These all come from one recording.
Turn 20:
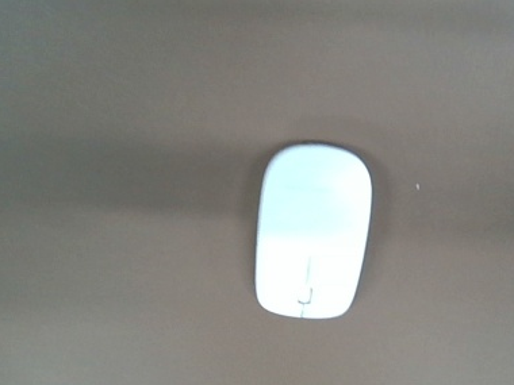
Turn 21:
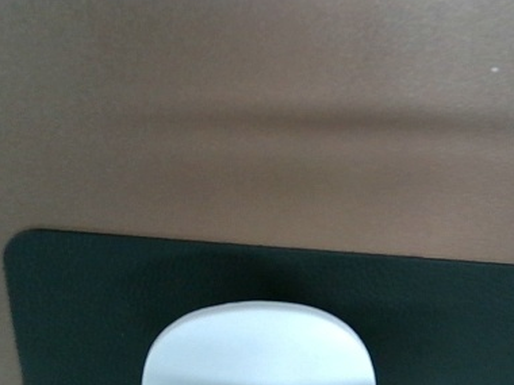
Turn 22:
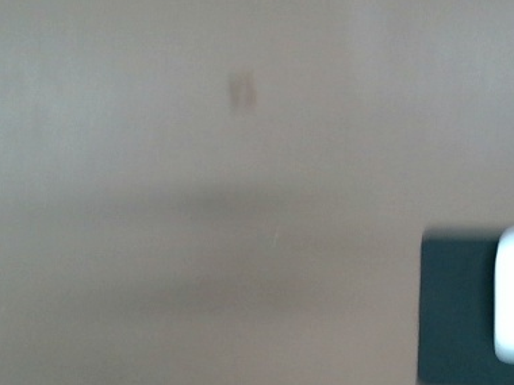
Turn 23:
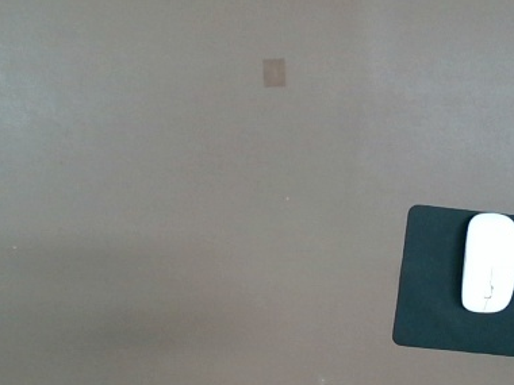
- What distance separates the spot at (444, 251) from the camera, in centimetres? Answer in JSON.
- {"answer_cm": 57.0}
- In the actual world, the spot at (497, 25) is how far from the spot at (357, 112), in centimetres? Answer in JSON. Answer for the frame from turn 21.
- {"answer_cm": 4.0}
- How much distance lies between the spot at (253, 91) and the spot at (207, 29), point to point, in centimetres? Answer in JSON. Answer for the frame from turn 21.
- {"answer_cm": 1.8}
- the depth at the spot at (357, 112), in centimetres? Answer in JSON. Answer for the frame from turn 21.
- {"answer_cm": 13.7}
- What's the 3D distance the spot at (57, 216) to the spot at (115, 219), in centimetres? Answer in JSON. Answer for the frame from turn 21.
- {"answer_cm": 1.6}
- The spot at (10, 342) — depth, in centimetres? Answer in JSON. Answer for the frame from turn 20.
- {"answer_cm": 36.6}
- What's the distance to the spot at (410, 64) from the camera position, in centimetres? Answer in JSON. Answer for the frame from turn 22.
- {"answer_cm": 45.0}
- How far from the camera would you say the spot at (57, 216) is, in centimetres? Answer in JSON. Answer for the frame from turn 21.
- {"answer_cm": 15.1}
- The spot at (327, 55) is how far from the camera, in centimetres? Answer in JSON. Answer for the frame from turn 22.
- {"answer_cm": 46.4}
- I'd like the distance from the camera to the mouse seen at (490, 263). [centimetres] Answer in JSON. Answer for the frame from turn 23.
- {"answer_cm": 54.7}
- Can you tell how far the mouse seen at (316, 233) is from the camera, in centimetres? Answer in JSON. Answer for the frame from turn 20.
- {"answer_cm": 27.7}
